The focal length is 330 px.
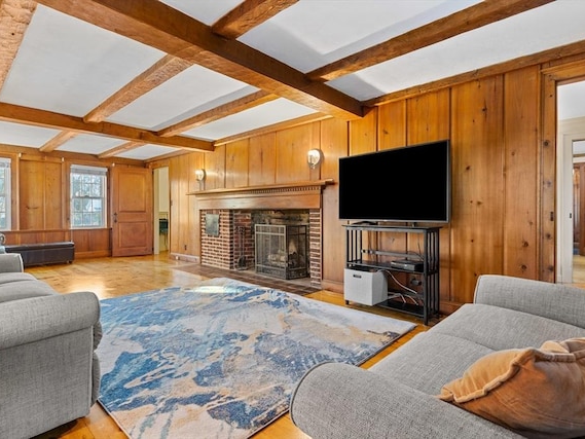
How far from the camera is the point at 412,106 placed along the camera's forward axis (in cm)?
353

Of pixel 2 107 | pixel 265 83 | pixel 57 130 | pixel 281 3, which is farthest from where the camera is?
pixel 57 130

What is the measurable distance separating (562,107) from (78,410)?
18.8ft

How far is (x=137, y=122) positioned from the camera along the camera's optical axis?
4844 millimetres

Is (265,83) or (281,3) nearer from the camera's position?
(281,3)

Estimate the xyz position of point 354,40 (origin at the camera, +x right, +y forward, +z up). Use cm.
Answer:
(47, 252, 137)

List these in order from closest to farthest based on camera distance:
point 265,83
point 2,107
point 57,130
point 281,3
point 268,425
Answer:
point 268,425 < point 281,3 < point 265,83 < point 2,107 < point 57,130

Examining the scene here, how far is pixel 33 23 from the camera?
2.27 meters

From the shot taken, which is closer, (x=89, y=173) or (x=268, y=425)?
(x=268, y=425)

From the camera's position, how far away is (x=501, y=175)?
3003mm

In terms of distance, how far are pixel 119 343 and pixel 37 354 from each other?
1.19 meters

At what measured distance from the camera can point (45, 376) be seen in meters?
1.44

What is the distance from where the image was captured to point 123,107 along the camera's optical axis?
3.99 meters

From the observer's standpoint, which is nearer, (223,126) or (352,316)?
(352,316)

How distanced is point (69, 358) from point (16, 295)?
3.41 feet

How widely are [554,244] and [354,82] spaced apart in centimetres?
233

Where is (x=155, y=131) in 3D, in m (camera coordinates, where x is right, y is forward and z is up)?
(-2.22, 5.32, 1.43)

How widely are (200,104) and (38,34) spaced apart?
178 cm

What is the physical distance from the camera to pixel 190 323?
9.70ft

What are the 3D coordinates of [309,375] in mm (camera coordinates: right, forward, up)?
(50, 938, -446)

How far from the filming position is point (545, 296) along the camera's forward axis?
1826 mm

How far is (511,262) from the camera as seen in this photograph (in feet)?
9.74

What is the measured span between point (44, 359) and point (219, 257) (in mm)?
4609
